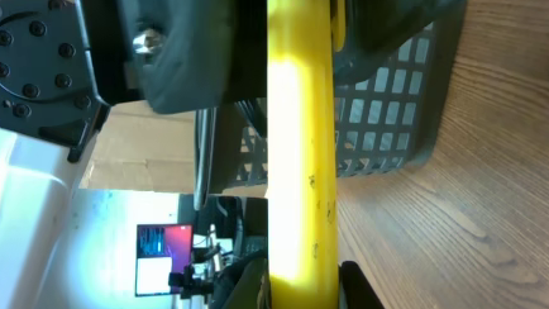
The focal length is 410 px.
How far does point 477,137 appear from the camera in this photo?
0.415m

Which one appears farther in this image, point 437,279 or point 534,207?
point 437,279

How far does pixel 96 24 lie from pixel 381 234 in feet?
1.838

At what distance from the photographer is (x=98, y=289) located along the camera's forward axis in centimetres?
361.4

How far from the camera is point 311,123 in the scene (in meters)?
0.080

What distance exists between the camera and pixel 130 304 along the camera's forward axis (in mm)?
3600

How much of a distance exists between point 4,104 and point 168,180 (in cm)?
66.8

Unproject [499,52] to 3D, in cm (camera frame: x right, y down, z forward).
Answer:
(22.5, -10.2, 38.6)

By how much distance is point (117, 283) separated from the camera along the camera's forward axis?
3595 millimetres

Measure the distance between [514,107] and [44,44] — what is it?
37.5 centimetres

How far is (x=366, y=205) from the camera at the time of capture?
67.0cm

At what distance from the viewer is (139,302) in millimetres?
3597

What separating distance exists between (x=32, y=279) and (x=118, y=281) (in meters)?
3.662

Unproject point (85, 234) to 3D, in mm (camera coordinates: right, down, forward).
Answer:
(-1558, 660, 3597)

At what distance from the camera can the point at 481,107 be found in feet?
1.350

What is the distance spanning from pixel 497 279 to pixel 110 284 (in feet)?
12.137

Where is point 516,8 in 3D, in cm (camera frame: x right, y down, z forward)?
(23.2, -14.0, 36.5)

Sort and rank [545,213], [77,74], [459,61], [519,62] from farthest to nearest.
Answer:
[459,61] → [519,62] → [545,213] → [77,74]

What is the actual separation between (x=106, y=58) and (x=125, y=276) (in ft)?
12.429

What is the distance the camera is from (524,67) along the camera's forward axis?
1.167 ft

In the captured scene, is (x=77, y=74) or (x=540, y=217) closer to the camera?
(x=77, y=74)

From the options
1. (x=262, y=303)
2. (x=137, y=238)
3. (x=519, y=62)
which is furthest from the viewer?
(x=137, y=238)

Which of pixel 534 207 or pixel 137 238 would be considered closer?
pixel 534 207
